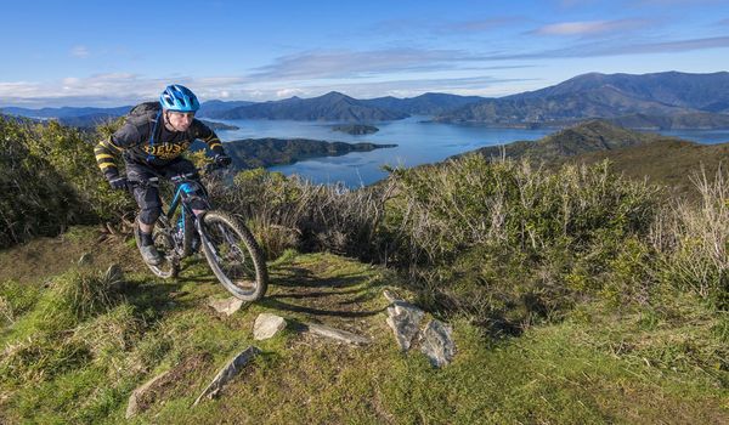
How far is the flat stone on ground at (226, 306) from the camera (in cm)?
495.1
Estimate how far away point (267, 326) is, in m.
4.32
